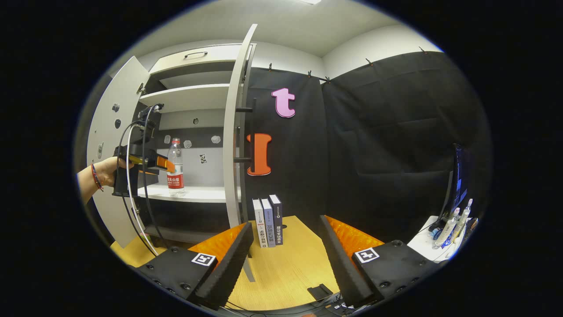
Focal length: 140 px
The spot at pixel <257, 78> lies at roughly 98 centimetres from the camera.
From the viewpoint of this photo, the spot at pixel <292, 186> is 105 centimetres away.
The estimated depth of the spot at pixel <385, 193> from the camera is 71 centimetres.
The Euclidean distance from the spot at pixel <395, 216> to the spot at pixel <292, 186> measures 81 centimetres.
